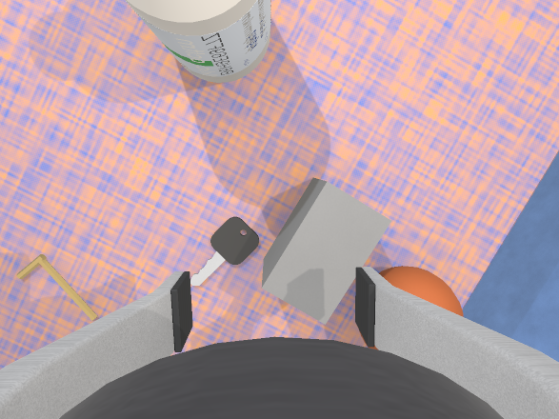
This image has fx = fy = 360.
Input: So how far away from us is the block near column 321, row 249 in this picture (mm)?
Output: 170 millimeters
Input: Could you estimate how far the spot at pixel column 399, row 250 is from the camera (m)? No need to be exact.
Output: 0.23 meters
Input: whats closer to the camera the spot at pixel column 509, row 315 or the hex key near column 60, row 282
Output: the hex key near column 60, row 282
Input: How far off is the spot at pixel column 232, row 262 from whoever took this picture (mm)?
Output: 222 millimeters
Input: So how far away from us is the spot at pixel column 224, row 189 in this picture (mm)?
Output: 220 millimeters
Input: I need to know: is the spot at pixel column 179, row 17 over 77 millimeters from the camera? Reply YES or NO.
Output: YES
